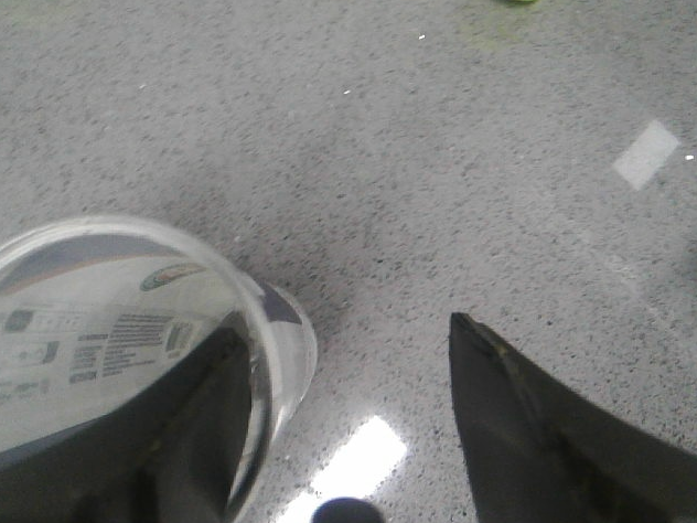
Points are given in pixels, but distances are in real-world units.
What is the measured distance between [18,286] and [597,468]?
0.149m

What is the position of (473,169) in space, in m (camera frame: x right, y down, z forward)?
(0.086, -0.063, 0.370)

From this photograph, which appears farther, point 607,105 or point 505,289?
point 607,105

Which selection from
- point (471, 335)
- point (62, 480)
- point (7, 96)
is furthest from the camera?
point (7, 96)

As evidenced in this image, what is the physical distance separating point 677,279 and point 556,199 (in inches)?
3.91

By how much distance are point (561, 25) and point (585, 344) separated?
0.239 meters

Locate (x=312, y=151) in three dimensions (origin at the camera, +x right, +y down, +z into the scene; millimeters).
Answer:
(-23, -72, 351)

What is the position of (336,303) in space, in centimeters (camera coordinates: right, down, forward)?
(-0.7, 2.6, 33.1)

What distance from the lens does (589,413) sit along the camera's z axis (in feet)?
0.258

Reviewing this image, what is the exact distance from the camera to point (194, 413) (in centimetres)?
8.1

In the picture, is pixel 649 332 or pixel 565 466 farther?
pixel 649 332

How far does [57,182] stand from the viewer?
1.044 feet

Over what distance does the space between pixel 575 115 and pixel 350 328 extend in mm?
229

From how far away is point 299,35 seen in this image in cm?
36.9

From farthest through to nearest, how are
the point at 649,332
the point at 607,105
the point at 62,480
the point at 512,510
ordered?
1. the point at 607,105
2. the point at 649,332
3. the point at 512,510
4. the point at 62,480

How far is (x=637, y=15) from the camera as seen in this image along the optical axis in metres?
0.427

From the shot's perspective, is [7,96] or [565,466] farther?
[7,96]

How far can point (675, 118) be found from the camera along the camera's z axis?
16.14 inches

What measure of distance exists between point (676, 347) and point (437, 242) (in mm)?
174

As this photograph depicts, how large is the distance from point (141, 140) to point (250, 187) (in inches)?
2.81

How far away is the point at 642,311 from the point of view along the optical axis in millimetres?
367

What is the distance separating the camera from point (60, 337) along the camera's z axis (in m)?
0.171

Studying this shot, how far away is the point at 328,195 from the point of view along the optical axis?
0.346m
